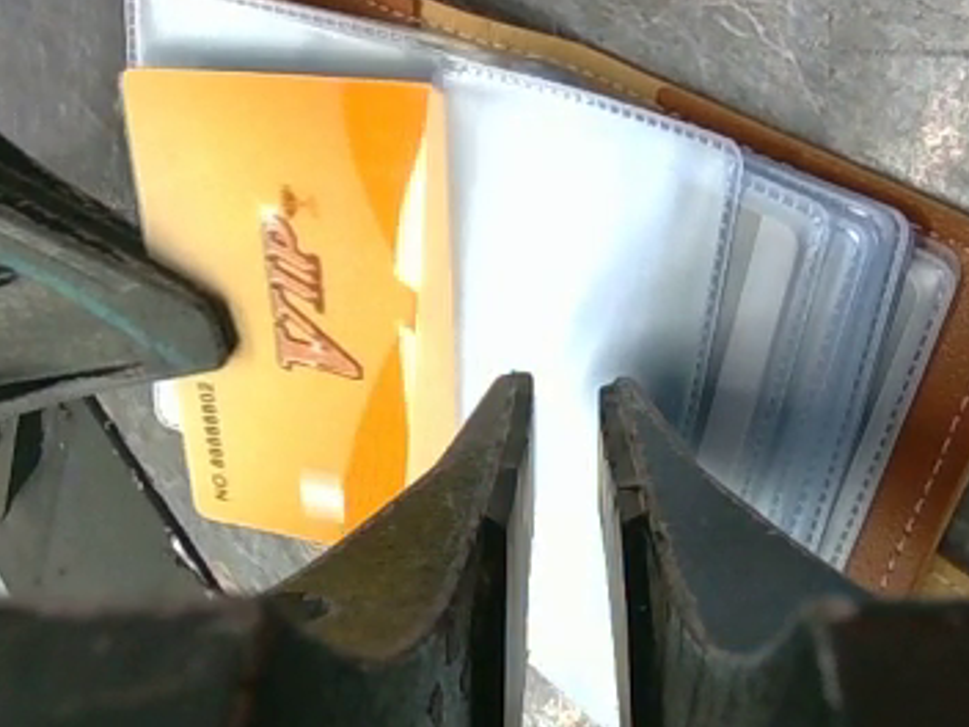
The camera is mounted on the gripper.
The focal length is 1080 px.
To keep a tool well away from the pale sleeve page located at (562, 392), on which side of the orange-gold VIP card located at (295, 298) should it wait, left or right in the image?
left
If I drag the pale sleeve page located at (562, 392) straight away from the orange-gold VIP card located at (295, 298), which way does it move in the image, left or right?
right
